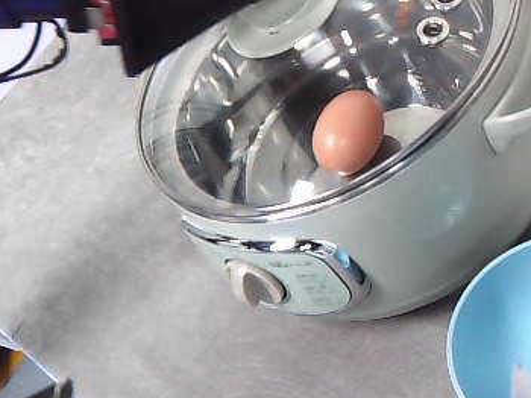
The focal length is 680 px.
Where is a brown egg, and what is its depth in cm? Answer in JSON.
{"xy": [349, 131], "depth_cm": 42.3}
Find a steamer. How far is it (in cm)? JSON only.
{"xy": [411, 205], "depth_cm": 33.8}
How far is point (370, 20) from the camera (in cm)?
44.8
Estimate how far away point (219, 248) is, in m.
0.384
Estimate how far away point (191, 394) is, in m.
0.485
